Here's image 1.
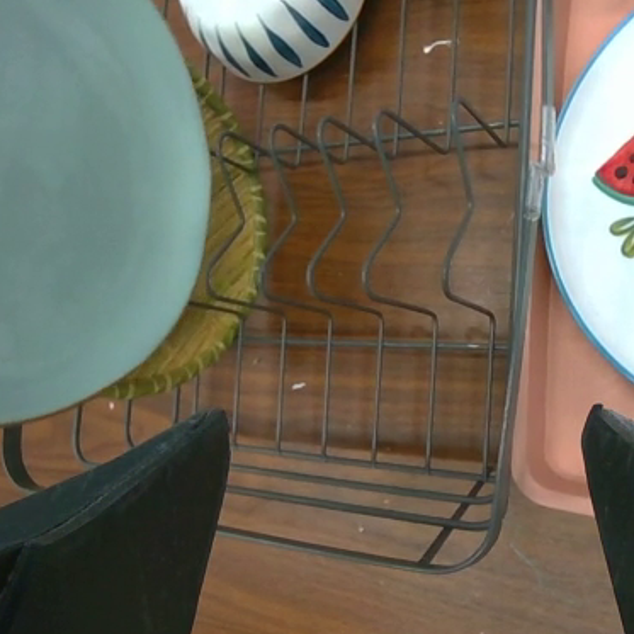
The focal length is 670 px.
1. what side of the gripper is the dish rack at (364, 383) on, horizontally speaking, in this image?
Left
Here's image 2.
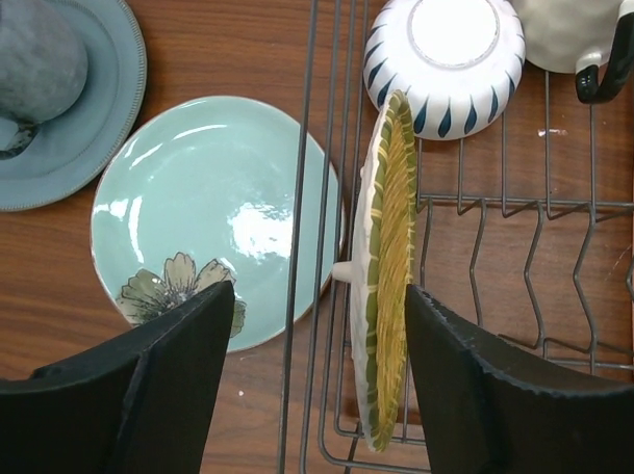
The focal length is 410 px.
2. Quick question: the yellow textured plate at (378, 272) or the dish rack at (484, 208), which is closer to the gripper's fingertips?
The yellow textured plate
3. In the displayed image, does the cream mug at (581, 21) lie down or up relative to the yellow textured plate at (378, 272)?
Up
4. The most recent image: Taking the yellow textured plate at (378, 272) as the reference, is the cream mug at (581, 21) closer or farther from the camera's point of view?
Farther
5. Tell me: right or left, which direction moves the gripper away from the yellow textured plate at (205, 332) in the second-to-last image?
Right
